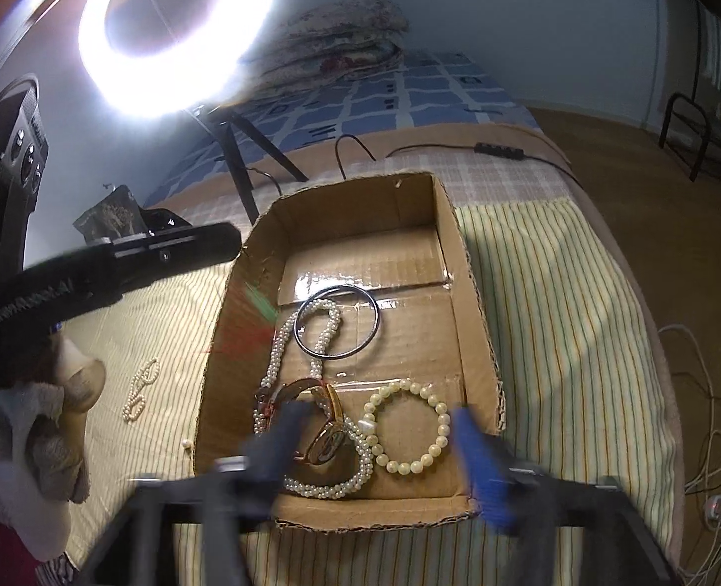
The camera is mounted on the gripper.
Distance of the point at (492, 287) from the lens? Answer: ~236 millimetres
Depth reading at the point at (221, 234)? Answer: ~126 millimetres
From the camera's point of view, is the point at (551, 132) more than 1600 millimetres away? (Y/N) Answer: N
